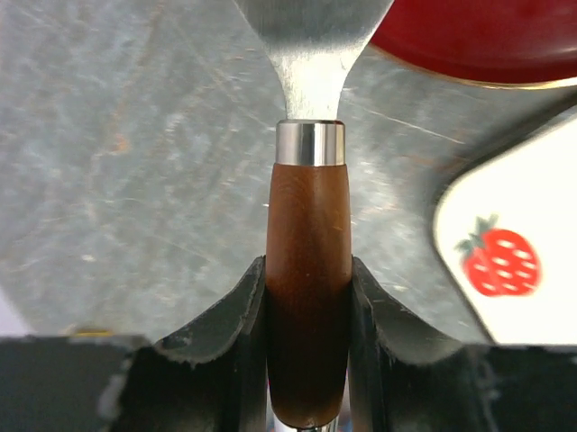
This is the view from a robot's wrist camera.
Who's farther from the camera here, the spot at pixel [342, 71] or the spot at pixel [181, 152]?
The spot at pixel [181, 152]

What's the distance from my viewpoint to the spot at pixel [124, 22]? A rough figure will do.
29 centimeters

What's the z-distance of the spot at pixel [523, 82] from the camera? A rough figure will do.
19 centimeters

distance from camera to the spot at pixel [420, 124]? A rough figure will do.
24 centimeters

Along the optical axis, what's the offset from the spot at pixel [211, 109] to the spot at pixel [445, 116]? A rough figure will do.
-6 centimeters

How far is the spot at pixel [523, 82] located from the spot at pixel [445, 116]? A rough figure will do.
5 centimeters

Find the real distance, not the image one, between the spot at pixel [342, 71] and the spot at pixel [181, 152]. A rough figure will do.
23 centimeters

